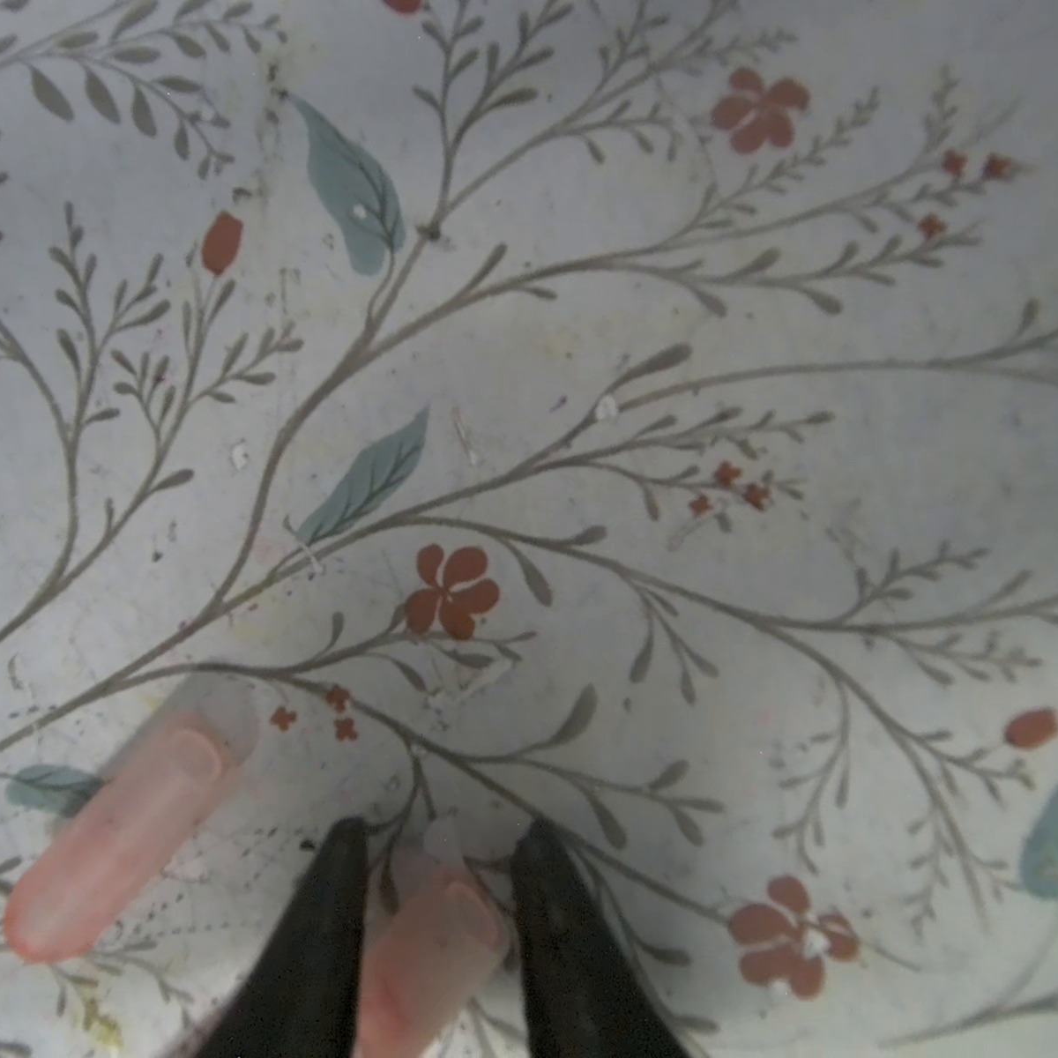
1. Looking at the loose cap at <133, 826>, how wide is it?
1.7 centimetres
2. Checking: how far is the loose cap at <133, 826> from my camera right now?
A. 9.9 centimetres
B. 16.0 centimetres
A. 9.9 centimetres
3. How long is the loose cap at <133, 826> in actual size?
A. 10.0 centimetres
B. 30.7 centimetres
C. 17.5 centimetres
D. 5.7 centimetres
D. 5.7 centimetres
